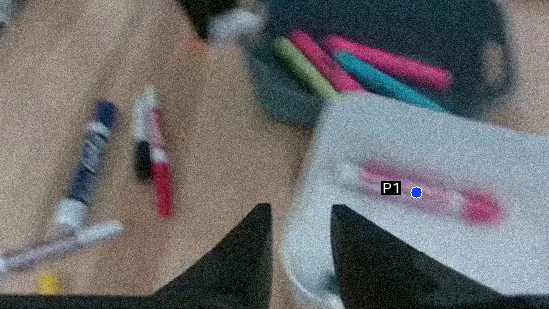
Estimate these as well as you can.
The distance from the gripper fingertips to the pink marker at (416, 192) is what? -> 192mm.
